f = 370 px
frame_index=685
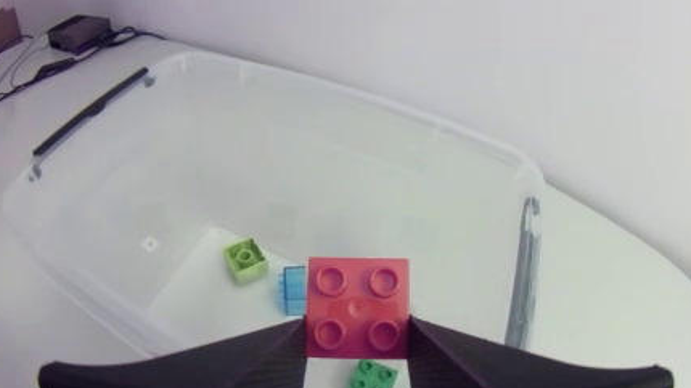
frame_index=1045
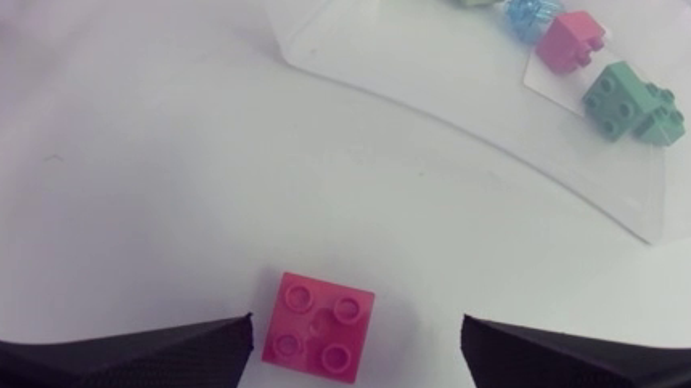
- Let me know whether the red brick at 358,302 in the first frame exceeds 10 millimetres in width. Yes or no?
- yes
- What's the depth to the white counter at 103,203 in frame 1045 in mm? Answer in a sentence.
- Its depth is about 144 millimetres.
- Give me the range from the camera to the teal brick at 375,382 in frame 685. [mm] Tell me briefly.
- 260 millimetres or so.
